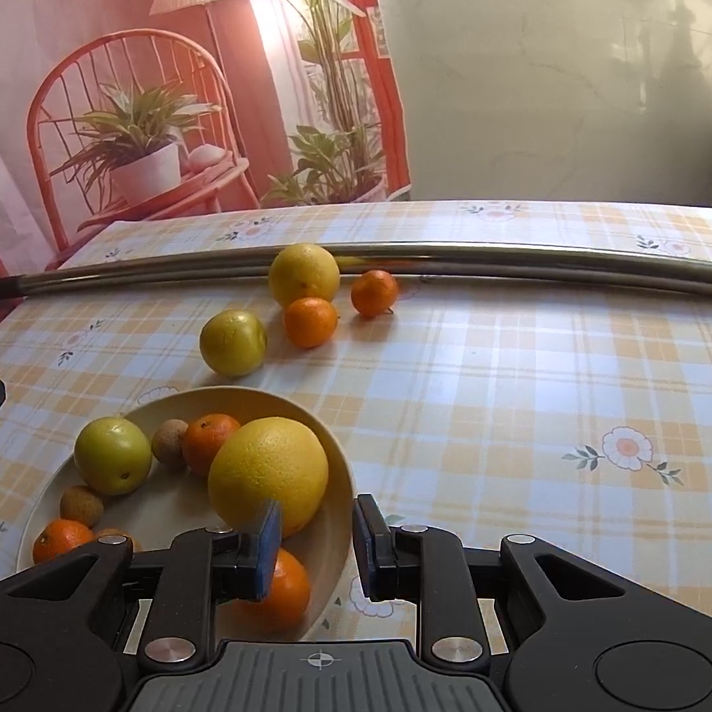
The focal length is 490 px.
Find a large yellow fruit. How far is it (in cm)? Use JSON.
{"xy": [273, 459], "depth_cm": 21.8}
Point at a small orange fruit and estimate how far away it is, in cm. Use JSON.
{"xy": [375, 291], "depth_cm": 34.6}
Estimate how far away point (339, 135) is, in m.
1.049
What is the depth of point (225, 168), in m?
0.909
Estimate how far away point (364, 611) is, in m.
0.207
